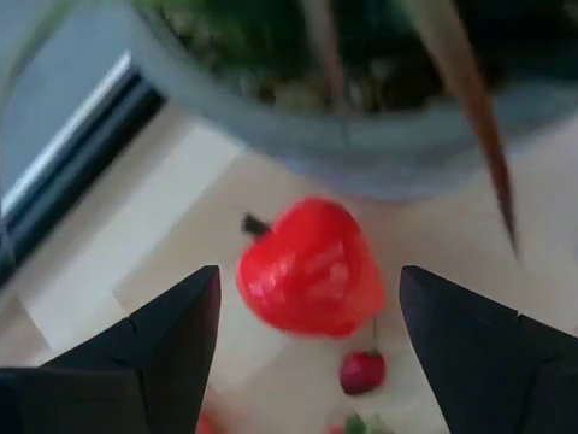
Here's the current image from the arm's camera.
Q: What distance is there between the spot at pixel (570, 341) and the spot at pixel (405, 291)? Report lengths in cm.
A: 4.3 cm
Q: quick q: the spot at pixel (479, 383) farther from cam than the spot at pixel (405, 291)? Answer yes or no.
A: No
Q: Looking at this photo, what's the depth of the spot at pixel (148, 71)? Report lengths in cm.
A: 8.2 cm
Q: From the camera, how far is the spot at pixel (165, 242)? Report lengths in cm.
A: 21.7 cm
